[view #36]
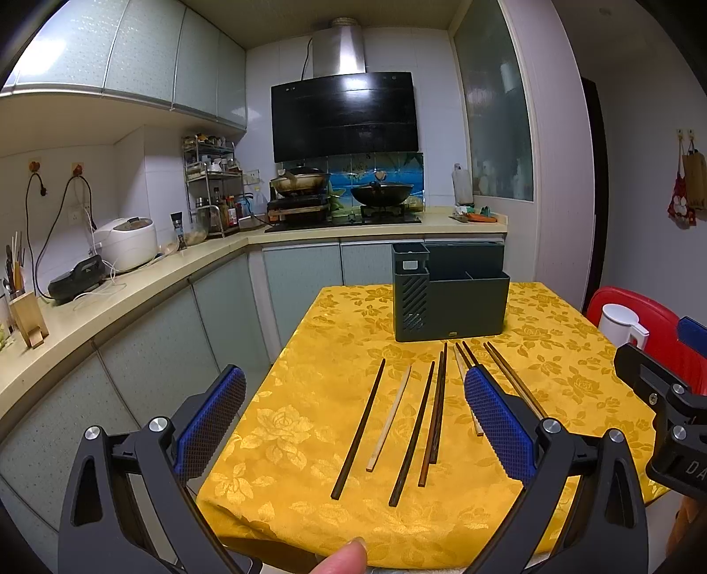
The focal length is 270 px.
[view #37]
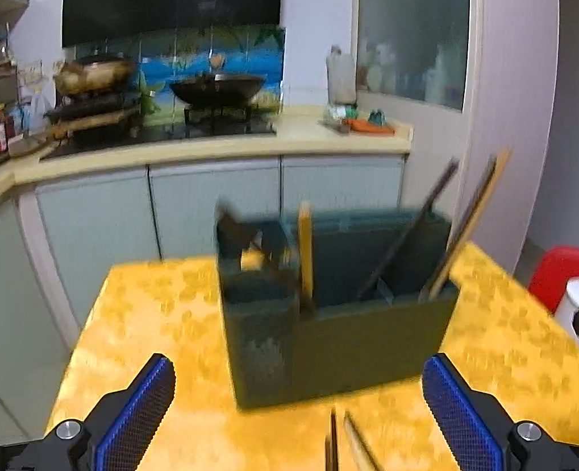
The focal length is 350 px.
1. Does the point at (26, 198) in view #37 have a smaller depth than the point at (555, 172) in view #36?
no
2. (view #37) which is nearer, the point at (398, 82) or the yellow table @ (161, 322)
the yellow table @ (161, 322)
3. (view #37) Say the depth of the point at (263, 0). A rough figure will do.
109 centimeters
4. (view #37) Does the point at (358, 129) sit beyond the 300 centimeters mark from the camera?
no
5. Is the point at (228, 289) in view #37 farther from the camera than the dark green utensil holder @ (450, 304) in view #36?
no
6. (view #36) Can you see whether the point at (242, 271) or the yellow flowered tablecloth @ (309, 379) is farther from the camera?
the point at (242, 271)
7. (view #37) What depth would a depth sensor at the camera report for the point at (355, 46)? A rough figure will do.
133 centimeters
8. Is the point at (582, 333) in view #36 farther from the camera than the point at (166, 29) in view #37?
no
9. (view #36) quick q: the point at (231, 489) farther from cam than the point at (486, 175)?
no
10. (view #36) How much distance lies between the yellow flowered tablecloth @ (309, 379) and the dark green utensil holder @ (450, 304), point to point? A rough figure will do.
26 centimeters
